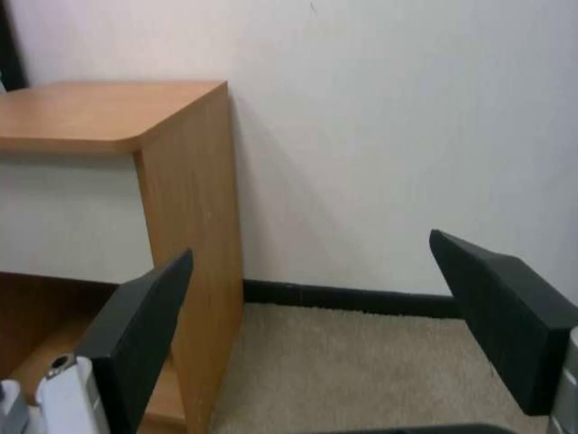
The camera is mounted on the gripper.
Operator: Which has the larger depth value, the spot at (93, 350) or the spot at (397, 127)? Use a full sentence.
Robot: Between the spot at (93, 350) and the spot at (397, 127), the object deeper in the scene is the spot at (397, 127).
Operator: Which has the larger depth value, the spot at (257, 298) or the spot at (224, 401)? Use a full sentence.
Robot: Between the spot at (257, 298) and the spot at (224, 401), the object deeper in the scene is the spot at (257, 298).
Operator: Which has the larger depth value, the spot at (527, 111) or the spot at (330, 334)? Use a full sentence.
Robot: Between the spot at (527, 111) and the spot at (330, 334), the object deeper in the scene is the spot at (330, 334).
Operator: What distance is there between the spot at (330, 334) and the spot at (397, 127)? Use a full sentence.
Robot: The distance from the spot at (330, 334) to the spot at (397, 127) is 15.4 inches.
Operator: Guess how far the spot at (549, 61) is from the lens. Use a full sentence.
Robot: The z-distance from the camera to the spot at (549, 61) is 20.6 inches.
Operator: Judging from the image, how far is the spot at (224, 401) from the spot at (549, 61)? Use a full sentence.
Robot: A string stretched from the spot at (224, 401) to the spot at (549, 61) would measure 30.6 inches.
